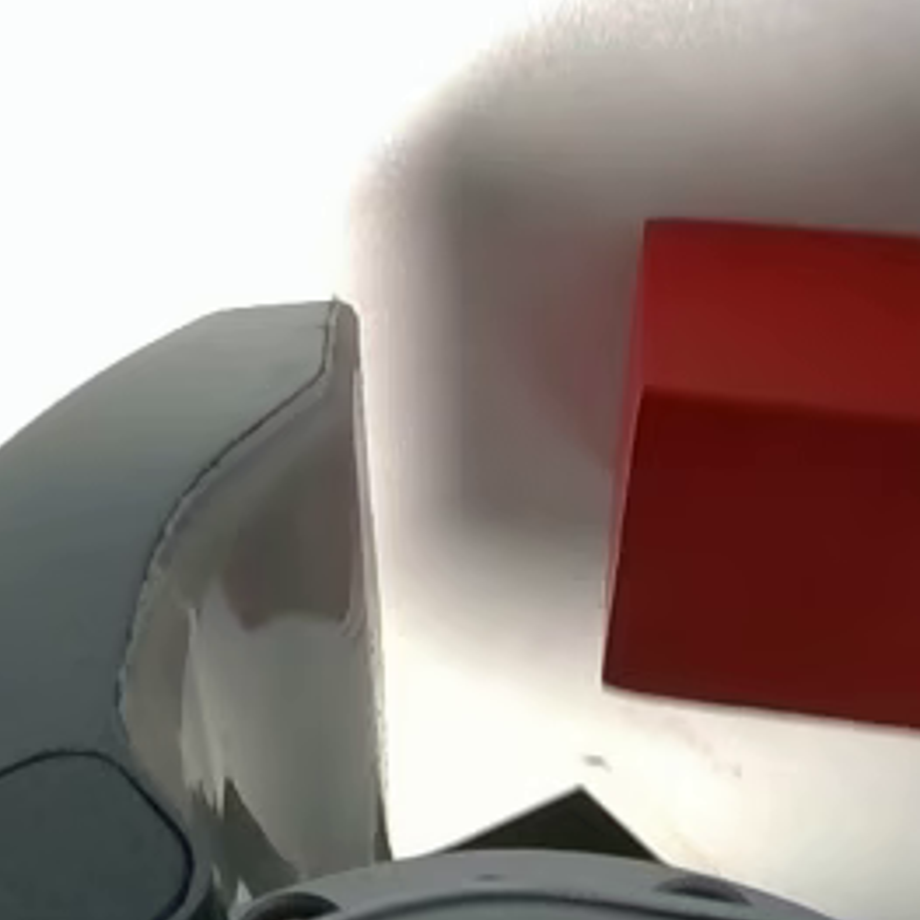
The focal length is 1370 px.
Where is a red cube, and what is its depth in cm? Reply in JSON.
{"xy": [851, 425], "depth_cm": 12.6}
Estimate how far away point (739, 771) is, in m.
0.210
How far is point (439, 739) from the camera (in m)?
0.219
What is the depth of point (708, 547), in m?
0.136
